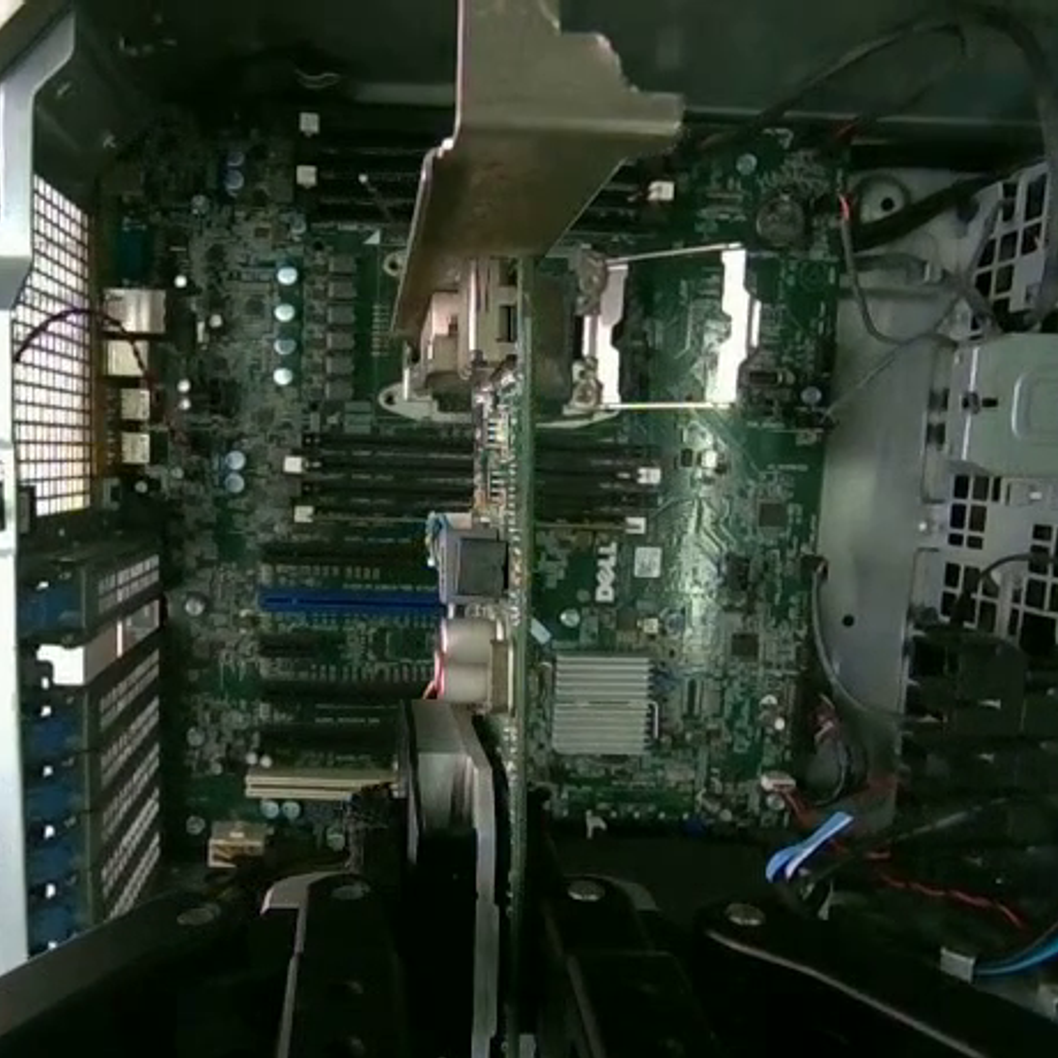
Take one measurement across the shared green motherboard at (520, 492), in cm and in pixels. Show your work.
True size ≈ 29.0 cm
Opposite edges: (151, 490), (818, 495)
Size in the image = √((818 - 151)² + (495 - 490)²) = 667 px
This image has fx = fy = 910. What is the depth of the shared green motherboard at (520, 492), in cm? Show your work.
Distance from the camera = focal length × true size / size in the image = 910 × 29.0 / 667 = 39.6 cm
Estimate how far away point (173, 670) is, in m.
0.402
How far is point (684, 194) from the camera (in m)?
0.378
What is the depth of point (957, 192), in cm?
39.1
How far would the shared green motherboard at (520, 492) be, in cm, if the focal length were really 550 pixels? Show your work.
Distance from the camera = focal length × true size / size in the image = 550 × 29.0 / 667 = 23.9 cm
